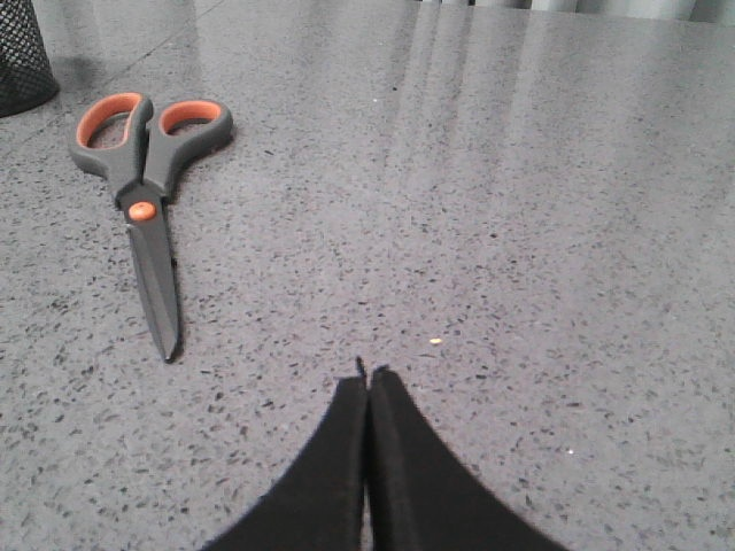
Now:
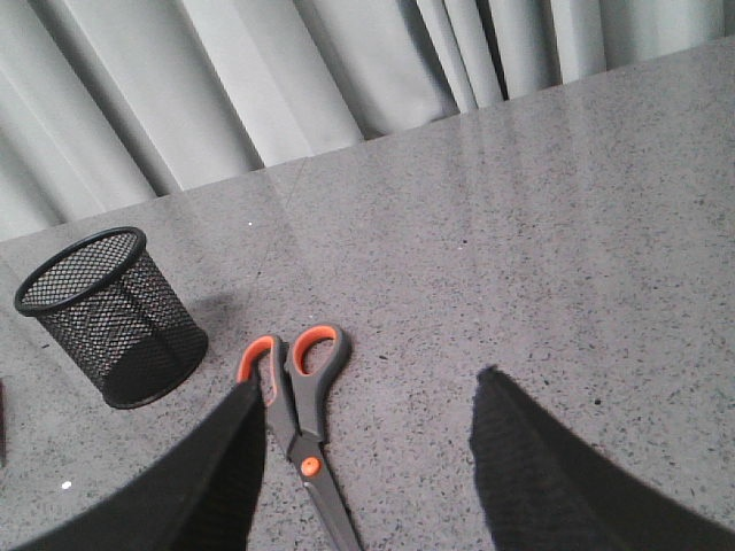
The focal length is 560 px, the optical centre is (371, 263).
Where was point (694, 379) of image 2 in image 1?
[597, 238]
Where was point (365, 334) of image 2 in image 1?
[255, 130]
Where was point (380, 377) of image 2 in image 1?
[259, 166]
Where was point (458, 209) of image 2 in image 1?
[396, 65]
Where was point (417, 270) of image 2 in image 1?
[334, 97]
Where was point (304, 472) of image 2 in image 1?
[132, 214]
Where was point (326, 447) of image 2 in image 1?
[170, 207]
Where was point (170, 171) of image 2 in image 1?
out of view
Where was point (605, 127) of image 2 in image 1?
[563, 48]
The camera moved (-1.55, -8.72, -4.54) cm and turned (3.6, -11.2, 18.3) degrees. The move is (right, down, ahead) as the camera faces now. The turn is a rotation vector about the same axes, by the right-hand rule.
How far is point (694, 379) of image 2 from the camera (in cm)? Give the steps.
Same point in image 1: (597, 238)
Lens distortion: small
Corrected for the turn = (597, 238) rotated by (-3.6, 11.2, -18.3) degrees = (717, 177)
Shift in y = 177 - 379 = -202 px
Pixels from centre = 177 - 263 = -86 px
Depth = (focal length * move down - pixels from centre * move ahead) / shift = (560 * (-8.72) - (-86) * (-4.54)) / (-202) = (-4883.2 - 390.44) / (-202) = -5273.64 / (-202) = 26.1 cm
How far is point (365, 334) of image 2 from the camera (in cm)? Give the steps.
Same point in image 1: (255, 130)
Lens distortion: small
Corrected for the turn = (255, 130) rotated by (-3.6, 11.2, -18.3) degrees = (336, 194)
Shift in y = 194 - 334 = -140 px
Pixels from centre = 194 - 263 = -69 px
Depth = (focal length * move down - pixels from centre * move ahead) / shift = (560 * (-8.72) - (-69) * (-4.54)) / (-140) = (-4883.2 - 313.26) / (-140) = -5196.46 / (-140) = 37.1 cm
